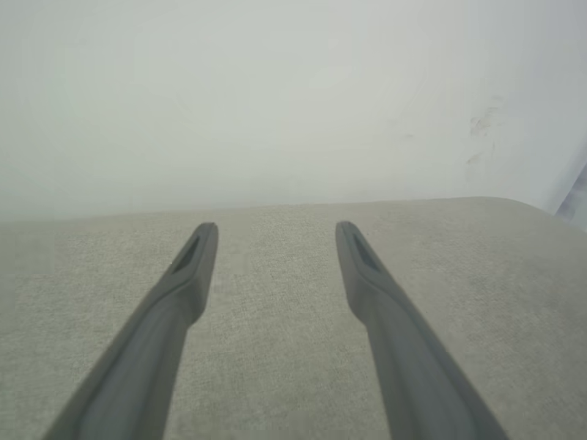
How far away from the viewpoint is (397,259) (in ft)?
1.083

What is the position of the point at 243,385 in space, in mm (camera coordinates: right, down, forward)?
(-31, 104, 190)

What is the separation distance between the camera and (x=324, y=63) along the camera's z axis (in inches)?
19.61

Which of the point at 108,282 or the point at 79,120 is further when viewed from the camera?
the point at 79,120

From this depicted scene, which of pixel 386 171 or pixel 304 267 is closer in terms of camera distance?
pixel 304 267

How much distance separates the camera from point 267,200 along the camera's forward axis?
1.966 feet

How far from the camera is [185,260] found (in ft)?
0.279

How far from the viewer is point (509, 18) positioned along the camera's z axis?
0.564 meters

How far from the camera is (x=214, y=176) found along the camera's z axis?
537mm

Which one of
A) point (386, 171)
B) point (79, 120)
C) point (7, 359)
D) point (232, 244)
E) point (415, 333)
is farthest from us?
point (386, 171)

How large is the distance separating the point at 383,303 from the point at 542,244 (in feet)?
1.518

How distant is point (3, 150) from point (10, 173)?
0.037m

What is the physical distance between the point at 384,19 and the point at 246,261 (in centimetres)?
47.3

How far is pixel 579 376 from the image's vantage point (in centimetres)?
23.0

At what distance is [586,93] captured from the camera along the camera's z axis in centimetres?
74.4

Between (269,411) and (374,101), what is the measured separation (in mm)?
540

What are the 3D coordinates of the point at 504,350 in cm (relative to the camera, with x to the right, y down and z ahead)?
(16.8, 10.4, 24.1)

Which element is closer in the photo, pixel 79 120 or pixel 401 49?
pixel 79 120

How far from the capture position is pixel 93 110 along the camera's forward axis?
425 millimetres

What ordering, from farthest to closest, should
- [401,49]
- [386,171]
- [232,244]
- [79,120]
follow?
[386,171]
[401,49]
[79,120]
[232,244]

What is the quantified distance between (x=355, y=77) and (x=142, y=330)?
56.0 cm

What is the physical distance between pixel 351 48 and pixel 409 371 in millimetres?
551

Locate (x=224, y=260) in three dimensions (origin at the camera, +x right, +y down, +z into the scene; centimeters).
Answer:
(-6.8, 3.9, 29.4)
